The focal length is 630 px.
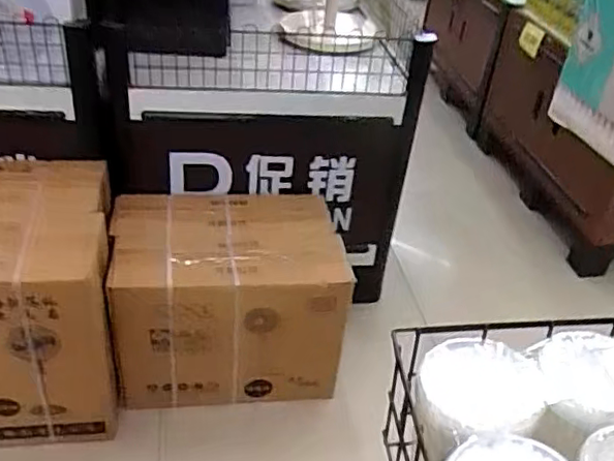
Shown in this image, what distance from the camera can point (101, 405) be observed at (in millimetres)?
1400

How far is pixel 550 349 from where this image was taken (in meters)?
0.411

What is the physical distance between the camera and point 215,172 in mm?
1635

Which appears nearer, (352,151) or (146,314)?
(146,314)

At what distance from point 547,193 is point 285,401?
137.3 centimetres

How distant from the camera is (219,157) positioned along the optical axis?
1616 mm

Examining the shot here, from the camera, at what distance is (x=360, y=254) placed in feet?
6.186

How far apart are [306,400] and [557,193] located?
4.355 feet

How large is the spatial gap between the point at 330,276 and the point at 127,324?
1.546ft

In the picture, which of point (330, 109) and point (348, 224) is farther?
point (348, 224)

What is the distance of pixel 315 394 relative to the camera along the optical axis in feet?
5.337

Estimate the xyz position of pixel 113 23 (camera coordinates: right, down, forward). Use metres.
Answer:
(-0.443, -0.474, 1.433)

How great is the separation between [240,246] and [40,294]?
46.1 centimetres

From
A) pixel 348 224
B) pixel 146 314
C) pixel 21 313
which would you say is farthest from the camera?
pixel 348 224

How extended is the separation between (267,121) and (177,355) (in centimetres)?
61.3

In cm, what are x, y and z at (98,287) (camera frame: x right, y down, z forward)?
(-41.5, 11.4, 124.8)

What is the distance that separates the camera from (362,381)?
1.629 metres

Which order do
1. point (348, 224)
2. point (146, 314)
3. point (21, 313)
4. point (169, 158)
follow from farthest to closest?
point (348, 224)
point (169, 158)
point (146, 314)
point (21, 313)

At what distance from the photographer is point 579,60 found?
0.271 meters

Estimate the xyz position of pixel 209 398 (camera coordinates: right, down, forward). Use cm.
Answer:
(-24.6, 42.3, 158.0)

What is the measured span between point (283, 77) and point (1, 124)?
26.69 inches

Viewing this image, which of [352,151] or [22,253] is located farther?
[352,151]

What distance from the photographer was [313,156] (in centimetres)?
165.6
